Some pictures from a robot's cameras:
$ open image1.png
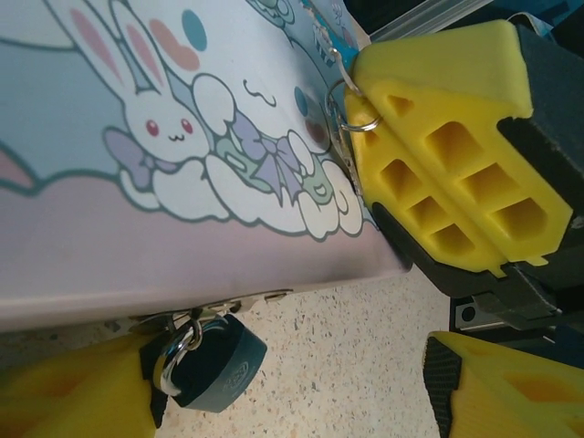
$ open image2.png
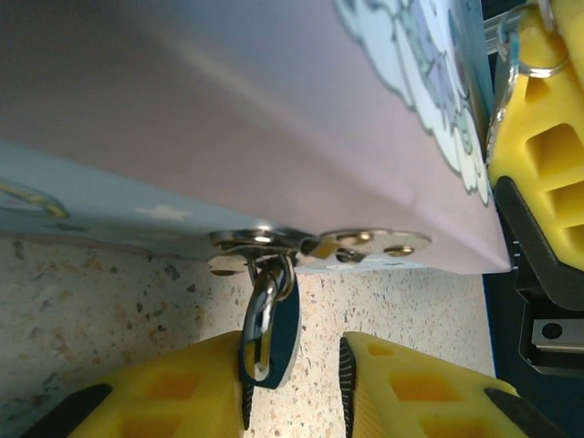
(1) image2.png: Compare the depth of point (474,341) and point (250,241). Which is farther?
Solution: point (474,341)
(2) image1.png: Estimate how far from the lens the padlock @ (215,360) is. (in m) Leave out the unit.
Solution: 0.09
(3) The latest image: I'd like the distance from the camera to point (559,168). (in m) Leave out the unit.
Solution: 0.08
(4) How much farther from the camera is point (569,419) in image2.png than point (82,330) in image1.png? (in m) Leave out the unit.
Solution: 0.36
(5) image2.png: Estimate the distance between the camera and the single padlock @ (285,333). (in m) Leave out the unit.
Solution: 0.08
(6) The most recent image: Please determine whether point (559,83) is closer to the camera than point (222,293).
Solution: Yes
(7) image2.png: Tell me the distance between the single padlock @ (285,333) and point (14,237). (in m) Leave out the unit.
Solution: 0.06
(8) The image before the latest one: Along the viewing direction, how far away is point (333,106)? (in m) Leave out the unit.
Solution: 0.09
